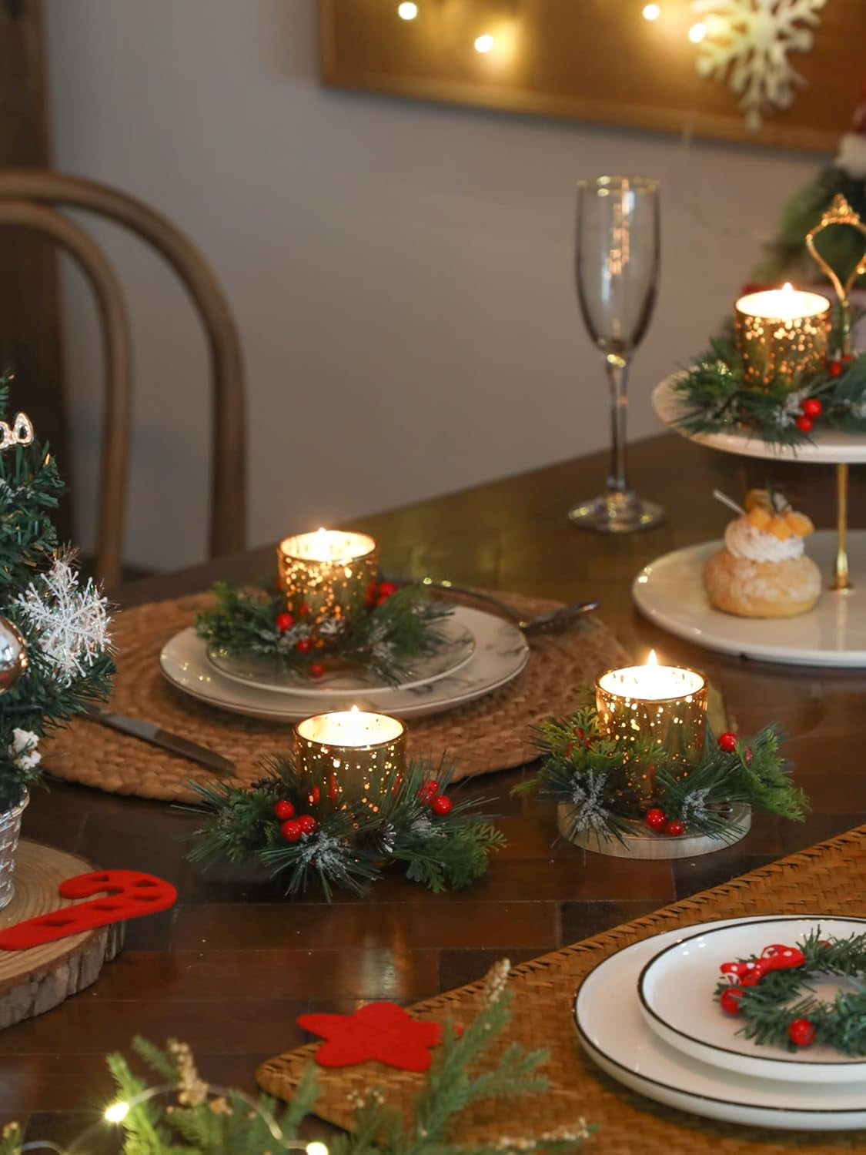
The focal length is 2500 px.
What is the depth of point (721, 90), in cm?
239.2
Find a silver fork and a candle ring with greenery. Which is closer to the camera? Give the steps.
Silver fork: at (508, 610), depth ≈ 157.5 cm
Candle ring with greenery: at (348, 828), depth ≈ 123.4 cm
Compare the depths: 123.4 < 157.5
Closer to the camera: candle ring with greenery
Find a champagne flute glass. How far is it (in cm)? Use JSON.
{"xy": [616, 319], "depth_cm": 181.1}
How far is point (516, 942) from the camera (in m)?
1.189
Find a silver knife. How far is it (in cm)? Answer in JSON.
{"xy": [161, 738], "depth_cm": 138.4}
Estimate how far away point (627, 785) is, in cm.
127.3
